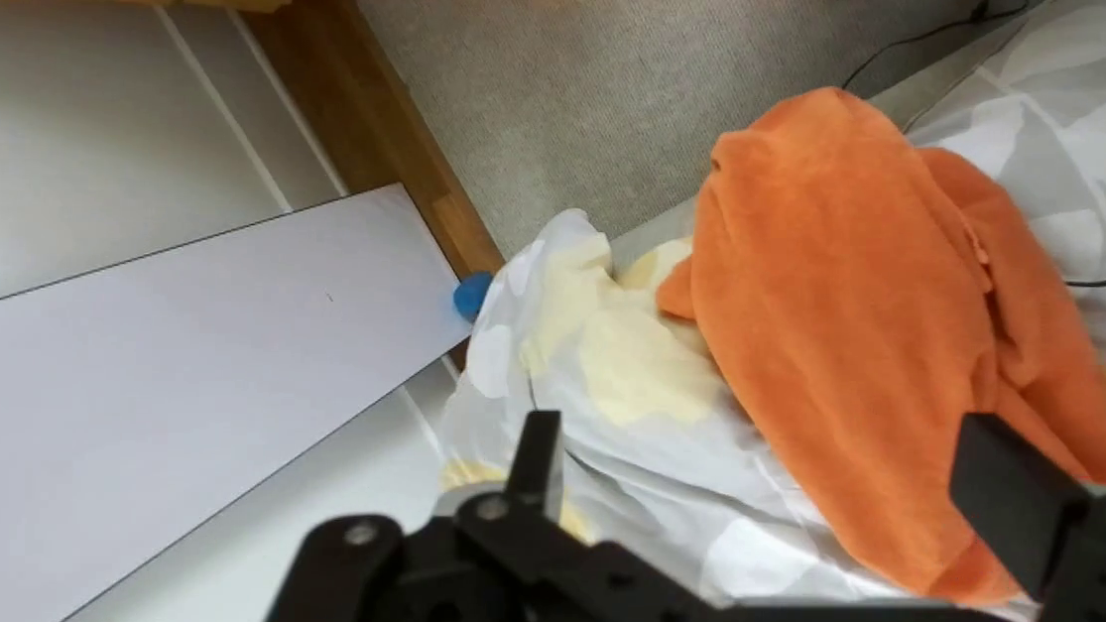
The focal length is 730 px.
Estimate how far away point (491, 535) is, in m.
0.108
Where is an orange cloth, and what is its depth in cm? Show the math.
Location: (865, 286)
Endpoints: (768, 441), (1033, 238)
Size in the image = √((1033 − 768)² + (441 − 238)²) = 334 px
Actual size ≈ 26.3 cm
Distance from the camera = focal length × actual size / size in the image = 730 × 26.3 / 334 = 57.5 cm
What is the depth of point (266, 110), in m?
1.441
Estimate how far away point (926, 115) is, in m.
0.745
